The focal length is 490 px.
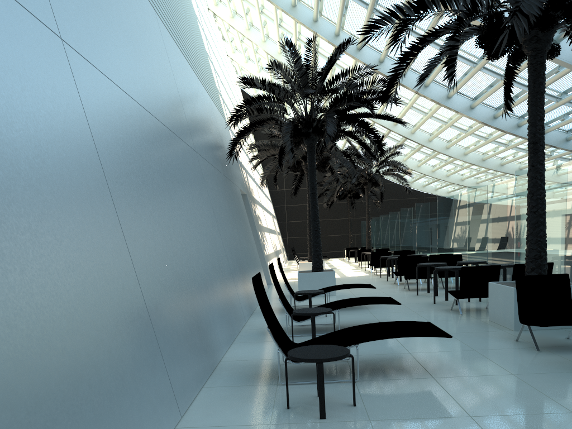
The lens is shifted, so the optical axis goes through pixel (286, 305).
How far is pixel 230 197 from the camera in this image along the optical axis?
12.1 metres

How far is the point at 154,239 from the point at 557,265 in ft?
25.5

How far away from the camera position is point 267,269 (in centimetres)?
1735

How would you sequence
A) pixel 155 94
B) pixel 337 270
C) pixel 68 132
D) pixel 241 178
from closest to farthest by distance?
pixel 68 132 < pixel 155 94 < pixel 241 178 < pixel 337 270

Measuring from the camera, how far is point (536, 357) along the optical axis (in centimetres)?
568

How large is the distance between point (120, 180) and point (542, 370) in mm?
4664

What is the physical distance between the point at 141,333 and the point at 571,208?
8062 millimetres

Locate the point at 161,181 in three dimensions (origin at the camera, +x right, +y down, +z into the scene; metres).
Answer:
(-1.49, -1.49, 5.85)

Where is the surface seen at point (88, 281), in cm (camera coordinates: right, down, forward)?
(-131, -16, 323)

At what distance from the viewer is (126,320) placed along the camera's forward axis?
368cm

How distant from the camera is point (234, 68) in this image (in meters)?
35.3

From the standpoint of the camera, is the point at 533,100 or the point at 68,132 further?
the point at 533,100

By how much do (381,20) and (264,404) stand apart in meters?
5.98

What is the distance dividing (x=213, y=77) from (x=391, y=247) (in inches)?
461

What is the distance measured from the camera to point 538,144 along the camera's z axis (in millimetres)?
7355

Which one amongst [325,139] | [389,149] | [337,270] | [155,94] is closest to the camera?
[155,94]

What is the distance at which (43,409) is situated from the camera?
2379mm

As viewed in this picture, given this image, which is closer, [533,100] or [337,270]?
[533,100]

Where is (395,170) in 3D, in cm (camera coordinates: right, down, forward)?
(560, -686, 2486)

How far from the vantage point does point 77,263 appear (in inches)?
124

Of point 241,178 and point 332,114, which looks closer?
point 332,114

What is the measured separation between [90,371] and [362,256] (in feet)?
74.5

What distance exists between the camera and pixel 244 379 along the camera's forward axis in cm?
545
